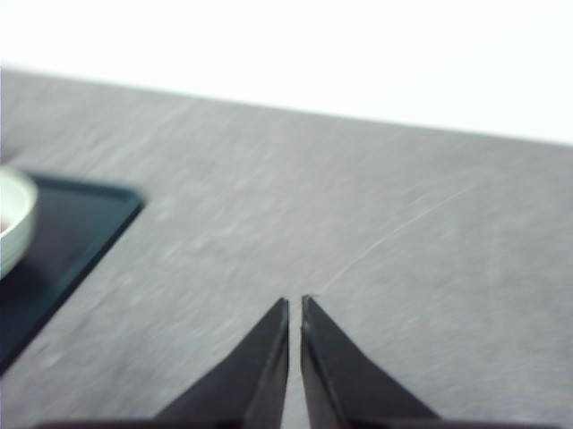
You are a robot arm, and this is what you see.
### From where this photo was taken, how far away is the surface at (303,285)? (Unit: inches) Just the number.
13.3

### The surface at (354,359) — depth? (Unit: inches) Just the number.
3.4

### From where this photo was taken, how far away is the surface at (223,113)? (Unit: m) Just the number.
0.649

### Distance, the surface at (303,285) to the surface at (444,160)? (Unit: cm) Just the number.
34.3

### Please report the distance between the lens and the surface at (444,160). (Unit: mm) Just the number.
577

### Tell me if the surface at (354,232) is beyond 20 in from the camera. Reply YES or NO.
NO

